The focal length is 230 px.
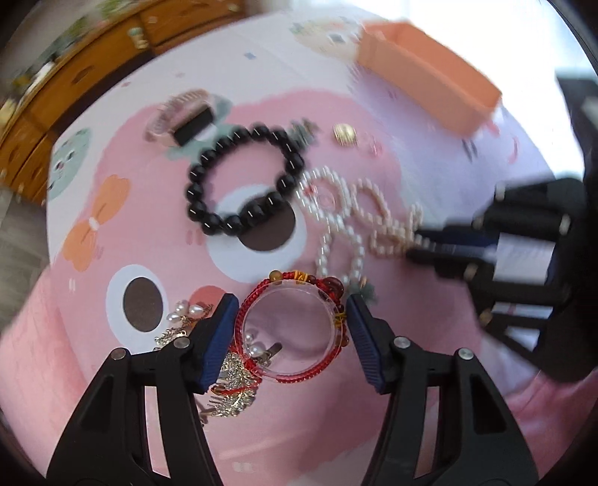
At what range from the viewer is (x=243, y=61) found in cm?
21.3

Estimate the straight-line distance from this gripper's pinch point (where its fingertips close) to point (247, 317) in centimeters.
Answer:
3.4

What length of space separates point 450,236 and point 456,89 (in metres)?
0.153

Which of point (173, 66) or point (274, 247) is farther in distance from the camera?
point (173, 66)

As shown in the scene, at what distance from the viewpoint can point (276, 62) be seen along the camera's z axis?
0.210m

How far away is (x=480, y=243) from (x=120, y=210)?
271 millimetres

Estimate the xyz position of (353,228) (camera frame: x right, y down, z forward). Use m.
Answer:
(0.041, -0.006, 0.155)

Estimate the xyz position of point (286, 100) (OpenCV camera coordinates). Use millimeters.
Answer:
(-7, -128, 189)

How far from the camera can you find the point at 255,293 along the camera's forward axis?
127 millimetres

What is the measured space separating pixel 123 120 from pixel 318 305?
288 mm

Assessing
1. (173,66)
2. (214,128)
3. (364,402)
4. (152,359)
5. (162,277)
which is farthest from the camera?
(173,66)

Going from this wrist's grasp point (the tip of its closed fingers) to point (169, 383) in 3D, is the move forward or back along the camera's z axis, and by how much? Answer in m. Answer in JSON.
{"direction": "back", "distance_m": 0.081}

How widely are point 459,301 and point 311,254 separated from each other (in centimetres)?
12.4

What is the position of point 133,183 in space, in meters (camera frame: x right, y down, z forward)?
(-0.143, -0.048, 0.167)

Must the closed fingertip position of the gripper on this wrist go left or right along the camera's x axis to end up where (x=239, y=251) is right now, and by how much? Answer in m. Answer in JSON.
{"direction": "left", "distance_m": 0.036}

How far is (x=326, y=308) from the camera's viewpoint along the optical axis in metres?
0.133

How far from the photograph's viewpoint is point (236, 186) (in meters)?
0.164

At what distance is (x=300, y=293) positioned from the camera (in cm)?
14.3

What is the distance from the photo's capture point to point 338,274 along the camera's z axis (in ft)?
0.483

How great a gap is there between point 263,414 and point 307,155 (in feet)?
0.631

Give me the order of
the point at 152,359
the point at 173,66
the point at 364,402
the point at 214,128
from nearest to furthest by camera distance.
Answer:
the point at 152,359 < the point at 364,402 < the point at 214,128 < the point at 173,66

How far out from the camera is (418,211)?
0.159 meters

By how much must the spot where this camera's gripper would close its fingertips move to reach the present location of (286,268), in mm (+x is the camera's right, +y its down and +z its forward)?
(-5, -15, 18)

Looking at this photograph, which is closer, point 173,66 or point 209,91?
point 209,91

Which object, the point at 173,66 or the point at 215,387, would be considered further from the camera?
the point at 173,66

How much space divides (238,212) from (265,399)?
0.131m

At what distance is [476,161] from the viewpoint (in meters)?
0.176
